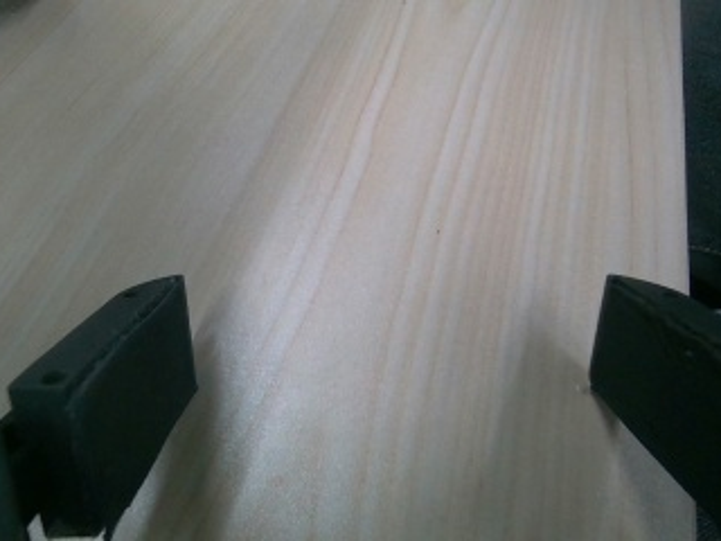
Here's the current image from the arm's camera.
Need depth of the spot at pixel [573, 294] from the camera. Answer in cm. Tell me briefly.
The z-distance from the camera to the spot at pixel [573, 294] is 11.9 centimetres.
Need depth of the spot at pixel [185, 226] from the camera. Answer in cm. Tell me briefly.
The z-distance from the camera to the spot at pixel [185, 226] is 12.2 centimetres.
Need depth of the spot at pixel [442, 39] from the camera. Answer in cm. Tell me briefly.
The z-distance from the camera to the spot at pixel [442, 39] is 16.1 centimetres.
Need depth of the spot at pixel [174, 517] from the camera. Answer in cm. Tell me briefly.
The z-distance from the camera to the spot at pixel [174, 517] is 9.1 centimetres.
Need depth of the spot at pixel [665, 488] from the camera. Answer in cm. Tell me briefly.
The z-distance from the camera to the spot at pixel [665, 488] is 9.9 centimetres.
